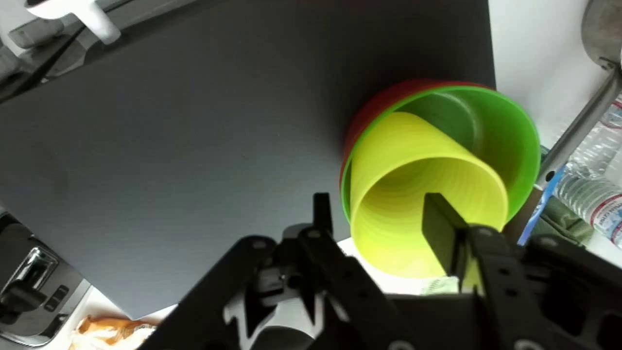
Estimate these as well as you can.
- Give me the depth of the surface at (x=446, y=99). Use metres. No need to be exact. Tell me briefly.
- The surface at (x=446, y=99) is at a depth of 0.26m.
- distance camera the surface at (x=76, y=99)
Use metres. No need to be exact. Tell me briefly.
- The camera is separated from the surface at (x=76, y=99) by 0.22m.
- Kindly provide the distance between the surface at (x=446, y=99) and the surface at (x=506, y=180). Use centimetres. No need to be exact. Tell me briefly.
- The vector from the surface at (x=446, y=99) to the surface at (x=506, y=180) has a length of 7cm.
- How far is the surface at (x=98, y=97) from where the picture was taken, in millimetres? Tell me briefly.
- The range from the camera to the surface at (x=98, y=97) is 218mm.
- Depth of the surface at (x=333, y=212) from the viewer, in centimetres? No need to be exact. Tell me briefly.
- Along the camera's viewing axis, the surface at (x=333, y=212) is 29cm out.
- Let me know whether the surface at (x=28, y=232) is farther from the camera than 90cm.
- no
